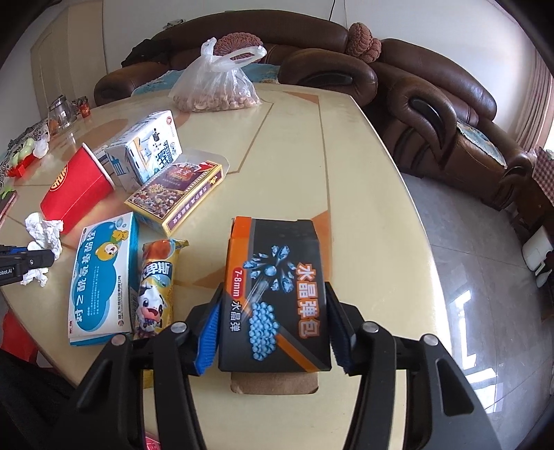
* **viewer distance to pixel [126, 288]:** 4.5 in.
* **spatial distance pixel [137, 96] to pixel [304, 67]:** 29.0 in.
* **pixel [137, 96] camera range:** 22.1 in.
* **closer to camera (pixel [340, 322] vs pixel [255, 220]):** Pixel [340, 322].
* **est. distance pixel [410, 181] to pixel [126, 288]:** 53.8 in.
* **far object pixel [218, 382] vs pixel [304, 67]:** Pixel [304, 67].
